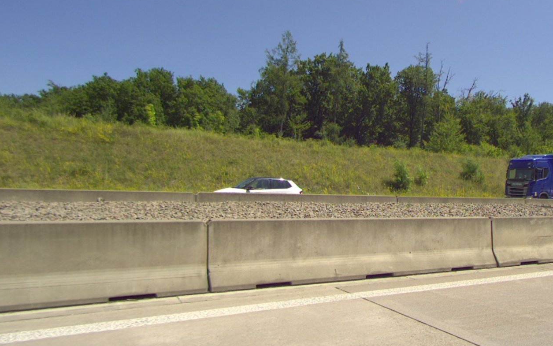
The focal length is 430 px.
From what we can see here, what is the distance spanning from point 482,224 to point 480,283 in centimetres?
259

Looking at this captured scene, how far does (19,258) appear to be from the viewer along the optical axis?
578cm

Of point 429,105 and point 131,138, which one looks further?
point 429,105

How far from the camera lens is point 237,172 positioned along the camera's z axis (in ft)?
110

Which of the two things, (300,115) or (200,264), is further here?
(300,115)

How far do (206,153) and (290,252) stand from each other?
92.4 feet

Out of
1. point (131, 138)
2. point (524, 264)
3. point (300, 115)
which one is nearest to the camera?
point (524, 264)

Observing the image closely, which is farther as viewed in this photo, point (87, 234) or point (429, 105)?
point (429, 105)

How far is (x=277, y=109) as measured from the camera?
66.6 m

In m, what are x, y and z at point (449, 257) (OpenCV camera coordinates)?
(3.42, 1.60, 8.15)

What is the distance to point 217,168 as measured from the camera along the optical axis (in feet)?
108

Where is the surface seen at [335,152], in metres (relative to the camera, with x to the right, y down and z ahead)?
(5.59, -1.82, 40.29)

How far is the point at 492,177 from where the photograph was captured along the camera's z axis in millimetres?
45143

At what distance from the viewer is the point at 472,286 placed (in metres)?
6.35

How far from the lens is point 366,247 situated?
7.64 m

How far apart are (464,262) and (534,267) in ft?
4.31

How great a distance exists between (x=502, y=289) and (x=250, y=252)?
3910 millimetres

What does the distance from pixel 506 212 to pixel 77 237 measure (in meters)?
10.1

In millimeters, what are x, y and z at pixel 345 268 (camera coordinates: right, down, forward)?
(1191, 1570, 7289)

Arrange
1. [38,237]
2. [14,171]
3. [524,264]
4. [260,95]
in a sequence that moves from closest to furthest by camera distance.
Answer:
[38,237]
[524,264]
[14,171]
[260,95]

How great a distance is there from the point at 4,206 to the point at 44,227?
2.05 m

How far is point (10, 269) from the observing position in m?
5.76

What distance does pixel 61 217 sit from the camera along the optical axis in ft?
19.6
